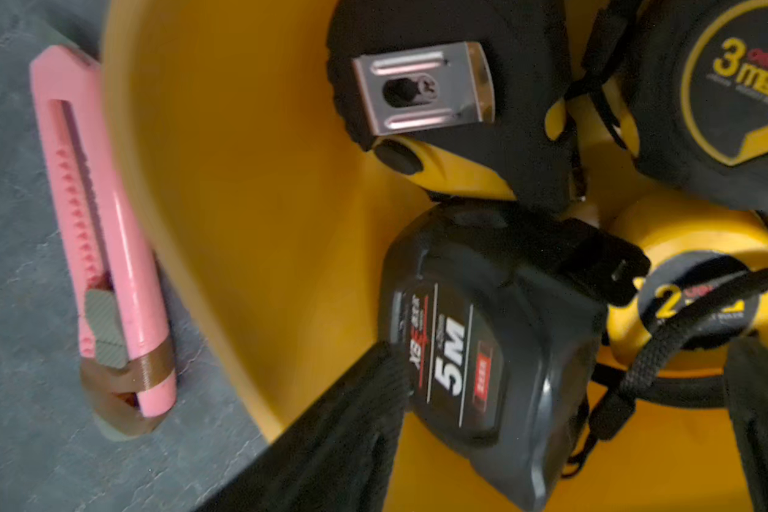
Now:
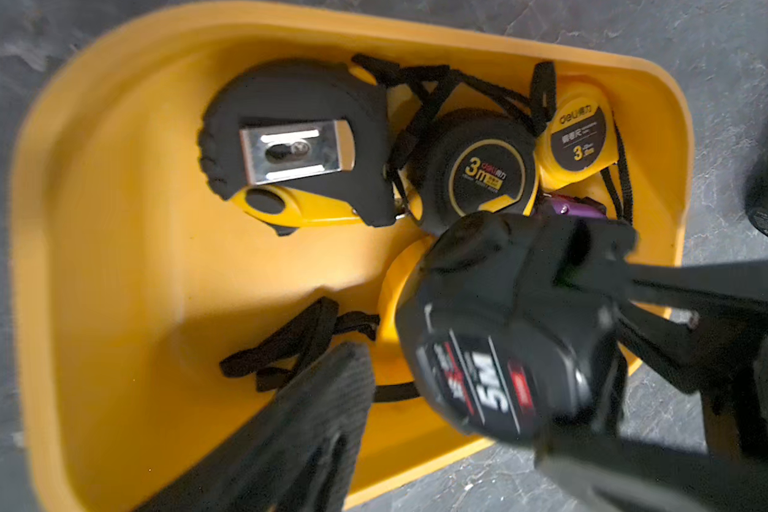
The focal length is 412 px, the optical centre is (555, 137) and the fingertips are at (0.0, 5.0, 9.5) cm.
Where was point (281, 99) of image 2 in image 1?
[397, 14]
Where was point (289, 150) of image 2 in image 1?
[416, 87]
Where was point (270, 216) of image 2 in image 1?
[410, 177]
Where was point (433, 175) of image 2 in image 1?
[652, 81]
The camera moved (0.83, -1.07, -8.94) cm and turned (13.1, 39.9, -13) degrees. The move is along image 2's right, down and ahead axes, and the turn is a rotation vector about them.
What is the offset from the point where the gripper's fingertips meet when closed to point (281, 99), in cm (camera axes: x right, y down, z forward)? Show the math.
In image 1: (397, 14)
Lens distortion: small
Without the rotation = (397, 14) rotated by (-13.1, -39.9, 13) degrees = (-68, -43)
Disparity in x = -68 - 281 = -349 px
Pixels from centre = -68 - 555 = -623 px
Depth = (focal length * move right - pixels from centre * move ahead) / disparity = (412 * 0.83 - (-623) * (-8.94)) / (-349) = (341.96 - 5569.62) / (-349) = -5227.66 / (-349) = 15.0 cm
Right of the camera = (x - centre x) * depth / focal length = (281 - 555) * 15.0 / 412 = -10.0 cm
Down from the camera = (y - centre y) * depth / focal length = (99 - 137) * 15.0 / 412 = -1.4 cm
From the fingertips = (right, down, depth) - fingertips = (-10.0, -1.4, 15.0) - (0.0, 5.0, 9.5) = (-10.0, -6.4, 5.5) cm
Would the fingertips close on that exact spot? no
